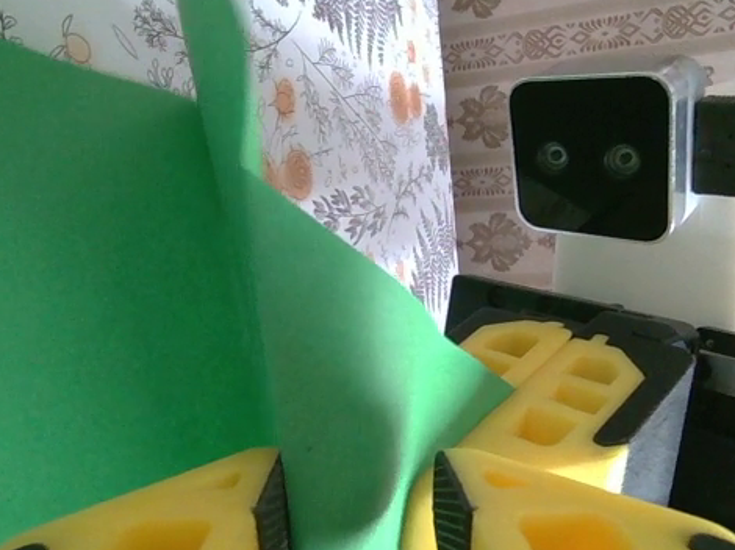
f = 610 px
From the camera's point of view, is the thin bright-green square paper sheet seen at <38, 283> more than 100 mm away? Answer: yep
From the camera's point of view, is the spot at pixel <282, 250> more than 57 mm away? Answer: yep
From the camera's point of view, is the spot at pixel <376, 75> more than 200 mm away? Answer: yep
From the camera's point of view, is the spot at pixel <609, 419> more than 300 mm away? Answer: nope
From the camera's point of view, is the spot at pixel <144, 16> more than 90 mm away? Answer: yep
From the camera's point of view, is the spot at pixel <618, 27> more than 1300 mm away? Answer: nope
